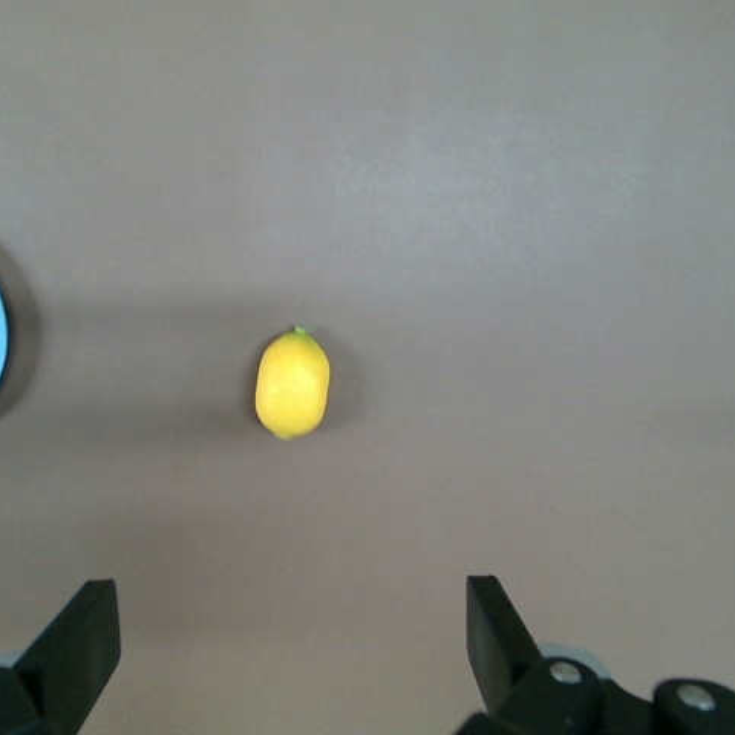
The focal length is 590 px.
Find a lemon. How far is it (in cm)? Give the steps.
Pixel: (293, 374)
Edge pixels: (286, 439), (299, 328)
Span in pixels = sqrt((299 - 286)^2 + (439 - 328)^2) = 112 px
Physical span: about 9.2 cm
Distance from the camera = focal length * physical span / span in pixels = 590 * 9.2 / 112 = 48.5 cm
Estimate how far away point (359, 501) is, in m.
0.557
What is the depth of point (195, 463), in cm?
55.0
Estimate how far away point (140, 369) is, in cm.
53.1
